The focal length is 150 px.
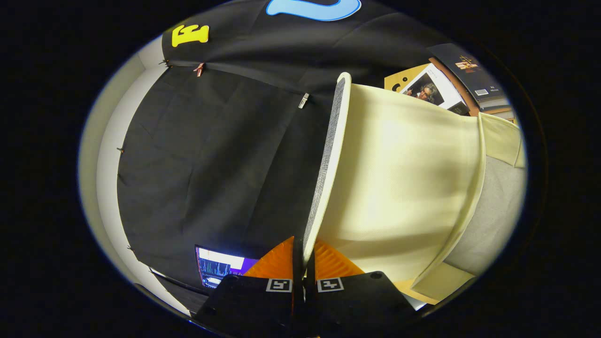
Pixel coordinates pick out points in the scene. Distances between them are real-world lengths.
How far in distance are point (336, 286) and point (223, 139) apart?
814 mm

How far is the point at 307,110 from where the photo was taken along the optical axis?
827 mm

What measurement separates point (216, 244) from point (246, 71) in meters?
1.169

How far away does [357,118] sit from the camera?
0.414 feet

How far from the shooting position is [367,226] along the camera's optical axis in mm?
138

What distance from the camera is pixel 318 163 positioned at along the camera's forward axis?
85.4cm

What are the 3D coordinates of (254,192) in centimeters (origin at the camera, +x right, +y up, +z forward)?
(-25.8, -10.0, 75.8)

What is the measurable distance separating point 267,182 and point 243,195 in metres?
0.147

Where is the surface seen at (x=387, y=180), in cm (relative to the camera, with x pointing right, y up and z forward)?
(7.9, -0.6, 13.3)

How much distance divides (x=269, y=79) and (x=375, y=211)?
0.933 m

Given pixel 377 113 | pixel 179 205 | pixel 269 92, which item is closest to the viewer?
pixel 377 113

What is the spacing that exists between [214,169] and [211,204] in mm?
214

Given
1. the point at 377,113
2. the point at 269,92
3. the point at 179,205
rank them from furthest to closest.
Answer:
the point at 269,92, the point at 179,205, the point at 377,113

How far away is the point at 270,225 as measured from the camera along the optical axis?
790 mm

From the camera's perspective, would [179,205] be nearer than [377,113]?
No

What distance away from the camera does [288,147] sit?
80.3cm

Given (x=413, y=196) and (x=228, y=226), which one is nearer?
(x=413, y=196)

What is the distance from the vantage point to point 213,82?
624 millimetres

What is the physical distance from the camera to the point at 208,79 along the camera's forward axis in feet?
1.987

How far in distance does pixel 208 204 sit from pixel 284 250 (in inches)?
29.66

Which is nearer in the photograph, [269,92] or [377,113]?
[377,113]

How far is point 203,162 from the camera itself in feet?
2.177

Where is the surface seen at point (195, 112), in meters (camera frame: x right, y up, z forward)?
(-0.596, 0.393, 0.618)
